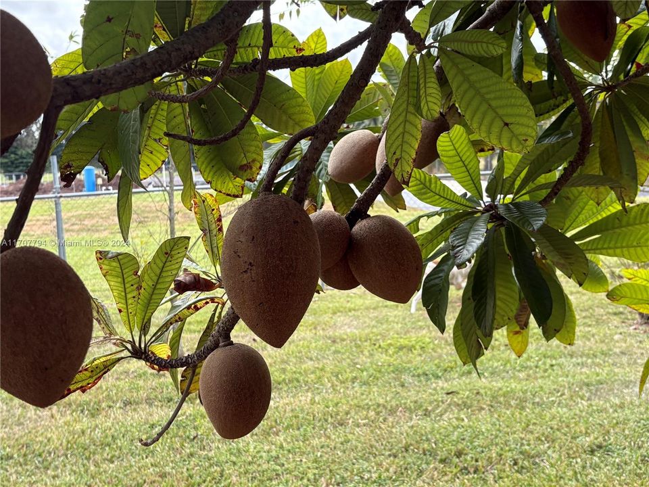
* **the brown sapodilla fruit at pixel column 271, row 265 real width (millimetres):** 94
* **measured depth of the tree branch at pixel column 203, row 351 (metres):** 1.127
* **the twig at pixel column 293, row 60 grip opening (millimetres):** 14
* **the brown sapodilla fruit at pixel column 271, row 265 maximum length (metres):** 0.147
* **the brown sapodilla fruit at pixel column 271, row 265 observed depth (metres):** 0.832
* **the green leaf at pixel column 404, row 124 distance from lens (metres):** 1.087
